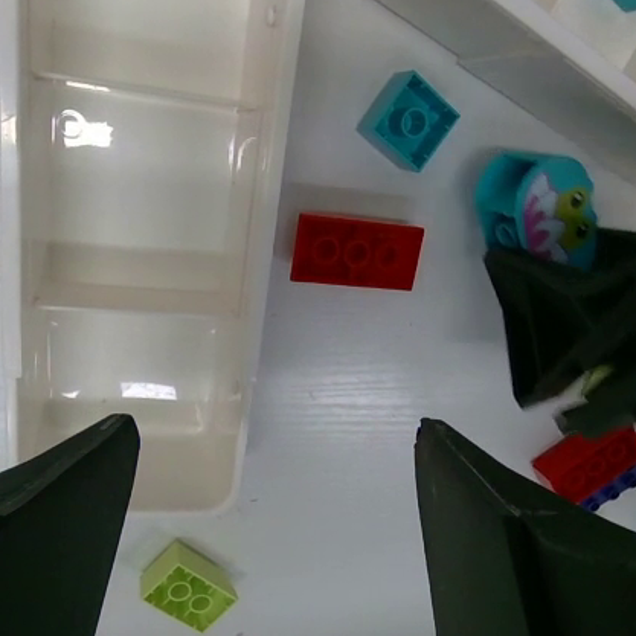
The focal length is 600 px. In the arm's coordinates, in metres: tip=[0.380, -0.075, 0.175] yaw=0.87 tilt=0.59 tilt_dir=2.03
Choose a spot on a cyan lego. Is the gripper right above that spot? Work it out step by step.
Cyan lego: at (409, 121)
Spot straight below the gripper: (195, 293)
Offset right in the picture ≈ 0.100 m
Offset up in the picture ≈ 0.079 m
Picture right, in the arm's axes = (cos(yaw), sin(yaw)) = (cos(0.87), sin(0.87)) = (0.645, 0.764)
Picture up, in the arm's axes = (-sin(yaw), cos(yaw)) = (-0.764, 0.645)
Move = offset right * picture right + offset up * picture up = 0.100 * (0.645, 0.764) + 0.079 * (-0.764, 0.645) = (0.004, 0.127) m
Goal = tip + move = (0.380, -0.075) + (0.004, 0.127) = (0.384, 0.052) m
Distance to move = sqrt(0.004^2 + 0.127^2) = 0.127 m
Lined up (within 0.02 m)? 0.127 >= 0.02, so no
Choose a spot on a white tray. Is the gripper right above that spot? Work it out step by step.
White tray: at (153, 98)
Spot straight below the gripper: (195, 293)
Offset right in the picture ≈ -0.015 m
Offset up in the picture ≈ 0.086 m
Picture right, in the arm's axes = (cos(yaw), sin(yaw)) = (cos(0.87), sin(0.87)) = (0.645, 0.764)
Picture up, in the arm's axes = (-sin(yaw), cos(yaw)) = (-0.764, 0.645)
Move = offset right * picture right + offset up * picture up = -0.015 * (0.645, 0.764) + 0.086 * (-0.764, 0.645) = (-0.075, 0.044) m
Goal = tip + move = (0.380, -0.075) + (-0.075, 0.044) = (0.305, -0.031) m
Distance to move = sqrt((-0.075)^2 + 0.044^2) = 0.087 m
Lined up (within 0.02 m)? 0.087 >= 0.02, so no
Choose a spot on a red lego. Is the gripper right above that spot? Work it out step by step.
Red lego: at (353, 252)
Spot straight below the gripper: (195, 293)
Offset right in the picture ≈ 0.073 m
Offset up in the picture ≈ 0.020 m
Picture right, in the arm's axes = (cos(yaw), sin(yaw)) = (cos(0.87), sin(0.87)) = (0.645, 0.764)
Picture up, in the arm's axes = (-sin(yaw), cos(yaw)) = (-0.764, 0.645)
Move = offset right * picture right + offset up * picture up = 0.073 * (0.645, 0.764) + 0.020 * (-0.764, 0.645) = (0.032, 0.069) m
Goal = tip + move = (0.380, -0.075) + (0.032, 0.069) = (0.412, -0.006) m
Distance to move = sqrt(0.032^2 + 0.069^2) = 0.076 m
Lined up (within 0.02 m)? 0.076 >= 0.02, so no
